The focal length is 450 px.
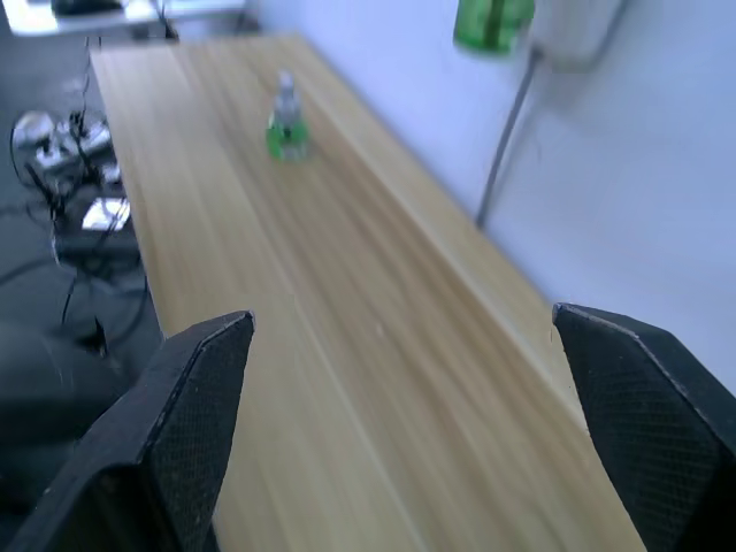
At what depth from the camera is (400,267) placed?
38.9cm

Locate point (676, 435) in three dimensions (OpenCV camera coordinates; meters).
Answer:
(0.044, 0.022, 0.064)

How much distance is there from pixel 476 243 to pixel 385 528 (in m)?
0.253

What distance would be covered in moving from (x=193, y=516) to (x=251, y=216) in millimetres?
367

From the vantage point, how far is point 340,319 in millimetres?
349

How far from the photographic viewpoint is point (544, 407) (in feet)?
1.037

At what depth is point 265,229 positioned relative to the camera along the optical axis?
404 mm

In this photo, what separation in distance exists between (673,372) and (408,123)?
1.746ft

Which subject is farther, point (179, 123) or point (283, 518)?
point (179, 123)

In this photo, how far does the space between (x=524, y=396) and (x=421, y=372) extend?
7.6 cm

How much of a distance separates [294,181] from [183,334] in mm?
384

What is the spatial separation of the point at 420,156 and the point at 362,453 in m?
0.376

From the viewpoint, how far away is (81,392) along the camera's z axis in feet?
1.330

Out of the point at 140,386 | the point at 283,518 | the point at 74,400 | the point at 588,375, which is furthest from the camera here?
the point at 74,400

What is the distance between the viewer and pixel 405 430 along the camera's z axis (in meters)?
0.297

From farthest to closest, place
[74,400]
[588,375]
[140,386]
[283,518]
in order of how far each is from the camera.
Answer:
[74,400]
[283,518]
[588,375]
[140,386]

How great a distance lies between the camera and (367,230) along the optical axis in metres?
0.414

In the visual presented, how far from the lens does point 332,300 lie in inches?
14.17

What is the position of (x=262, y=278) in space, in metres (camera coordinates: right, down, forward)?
(-0.088, 0.000, 0.369)

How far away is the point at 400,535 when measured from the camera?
0.258 m

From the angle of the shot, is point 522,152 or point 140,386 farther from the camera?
point 522,152

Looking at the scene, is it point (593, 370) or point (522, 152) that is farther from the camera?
point (522, 152)

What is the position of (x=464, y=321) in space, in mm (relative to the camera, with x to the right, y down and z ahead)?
(75, 34, 359)
